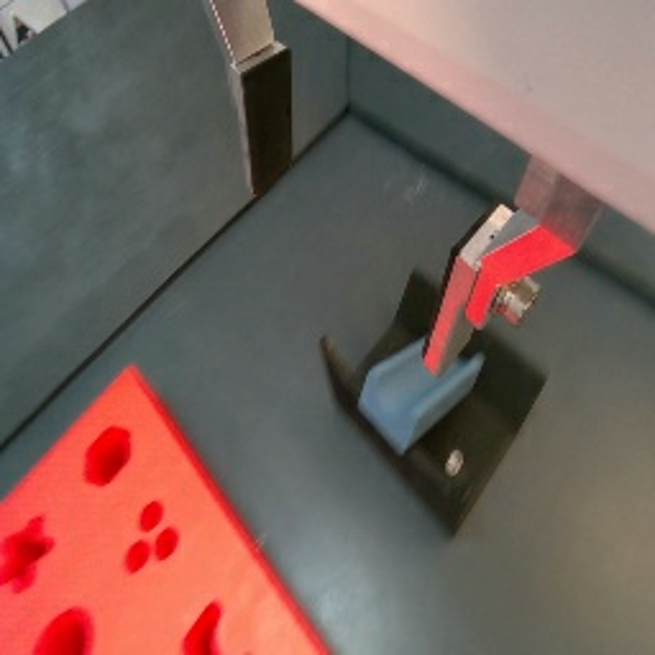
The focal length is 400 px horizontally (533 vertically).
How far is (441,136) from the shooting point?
0.424 metres

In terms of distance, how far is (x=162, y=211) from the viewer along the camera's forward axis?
1.378 feet

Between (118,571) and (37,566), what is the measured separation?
0.064m

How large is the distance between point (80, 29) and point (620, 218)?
1.670 ft

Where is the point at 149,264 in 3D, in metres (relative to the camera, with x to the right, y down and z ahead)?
(-0.178, -0.052, 0.419)

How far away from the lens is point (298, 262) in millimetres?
414

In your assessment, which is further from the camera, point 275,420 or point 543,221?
point 275,420

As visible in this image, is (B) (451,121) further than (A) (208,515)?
Yes

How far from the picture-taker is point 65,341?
0.392 m

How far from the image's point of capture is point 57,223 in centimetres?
38.5

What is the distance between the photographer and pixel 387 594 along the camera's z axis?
0.273 meters

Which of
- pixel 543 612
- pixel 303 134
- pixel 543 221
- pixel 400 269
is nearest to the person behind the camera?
pixel 543 221

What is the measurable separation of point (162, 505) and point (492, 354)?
252 millimetres

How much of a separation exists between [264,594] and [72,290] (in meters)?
0.300

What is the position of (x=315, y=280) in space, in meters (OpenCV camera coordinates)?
(-0.004, -0.038, 0.401)

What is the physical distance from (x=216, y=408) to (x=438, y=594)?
21.1cm

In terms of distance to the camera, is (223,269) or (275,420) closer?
(275,420)

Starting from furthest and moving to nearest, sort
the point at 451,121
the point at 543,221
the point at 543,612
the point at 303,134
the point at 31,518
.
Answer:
the point at 303,134
the point at 451,121
the point at 31,518
the point at 543,612
the point at 543,221

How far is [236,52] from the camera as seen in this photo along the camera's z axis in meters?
0.135

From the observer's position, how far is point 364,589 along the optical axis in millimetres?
277

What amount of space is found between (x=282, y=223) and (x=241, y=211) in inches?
2.12

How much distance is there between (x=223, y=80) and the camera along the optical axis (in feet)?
1.430

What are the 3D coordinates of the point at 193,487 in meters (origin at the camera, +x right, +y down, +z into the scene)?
(-0.088, 0.082, 0.276)
